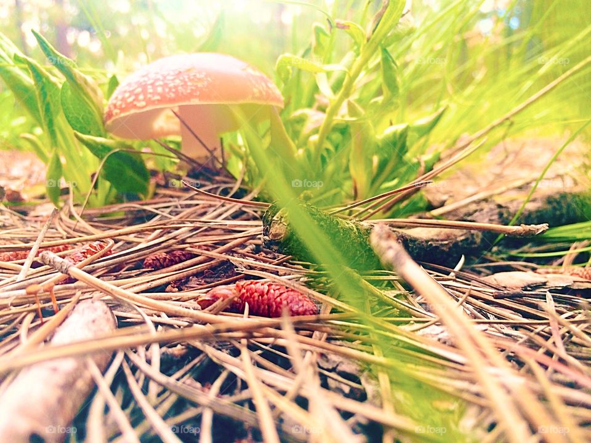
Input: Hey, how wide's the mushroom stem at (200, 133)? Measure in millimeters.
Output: 19 mm
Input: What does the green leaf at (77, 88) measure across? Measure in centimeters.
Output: 1.5 cm
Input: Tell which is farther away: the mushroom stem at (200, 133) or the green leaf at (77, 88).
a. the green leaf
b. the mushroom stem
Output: b
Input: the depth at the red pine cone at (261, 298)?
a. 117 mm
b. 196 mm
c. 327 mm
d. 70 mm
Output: a
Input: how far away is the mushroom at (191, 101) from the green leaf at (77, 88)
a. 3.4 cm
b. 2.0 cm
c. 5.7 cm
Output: c
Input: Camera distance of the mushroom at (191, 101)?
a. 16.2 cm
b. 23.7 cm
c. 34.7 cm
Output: a
